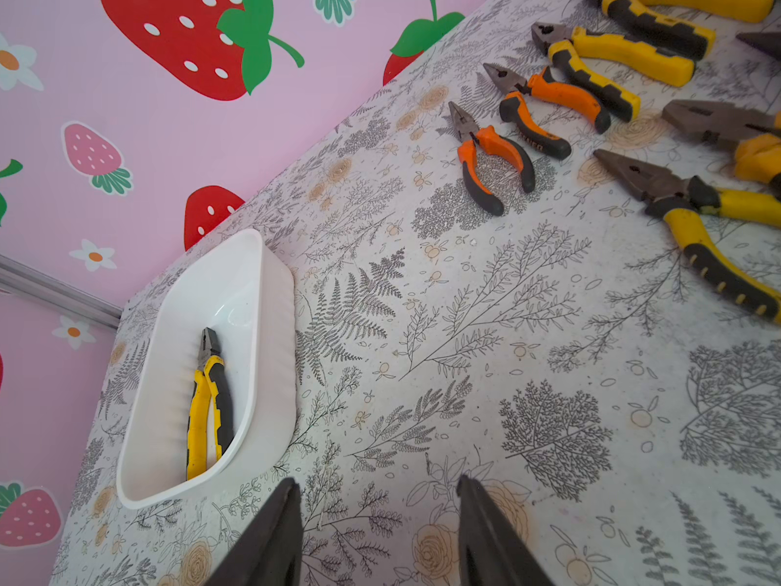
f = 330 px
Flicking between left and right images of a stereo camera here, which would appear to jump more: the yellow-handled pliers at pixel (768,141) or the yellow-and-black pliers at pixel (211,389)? The yellow-handled pliers.
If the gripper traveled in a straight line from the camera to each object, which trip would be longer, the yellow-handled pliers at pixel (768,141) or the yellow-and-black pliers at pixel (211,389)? The yellow-and-black pliers.
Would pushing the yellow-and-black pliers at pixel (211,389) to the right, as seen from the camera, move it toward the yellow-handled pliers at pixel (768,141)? Yes.
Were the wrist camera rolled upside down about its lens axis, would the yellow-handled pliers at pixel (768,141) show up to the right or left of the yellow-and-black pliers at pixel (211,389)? Left.
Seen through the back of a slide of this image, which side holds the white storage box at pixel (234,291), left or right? Right.
